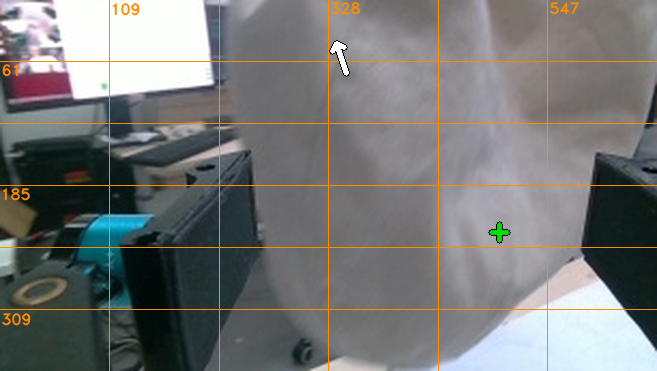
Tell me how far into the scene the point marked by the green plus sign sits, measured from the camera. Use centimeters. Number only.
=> 17.4
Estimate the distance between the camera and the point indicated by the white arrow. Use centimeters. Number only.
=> 12.2
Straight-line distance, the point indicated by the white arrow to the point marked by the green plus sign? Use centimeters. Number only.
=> 10.0
